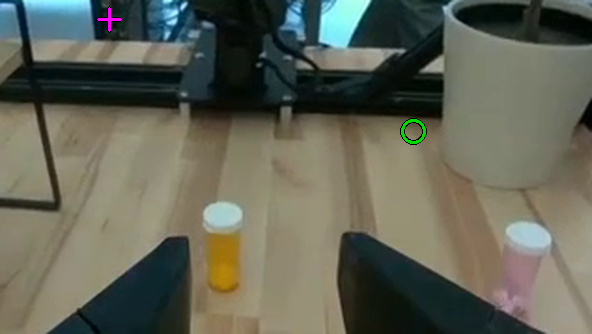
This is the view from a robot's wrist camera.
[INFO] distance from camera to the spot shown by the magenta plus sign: 252.3 cm.
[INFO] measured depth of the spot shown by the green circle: 63.7 cm.
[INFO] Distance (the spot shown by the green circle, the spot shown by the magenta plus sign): 218.6 cm.
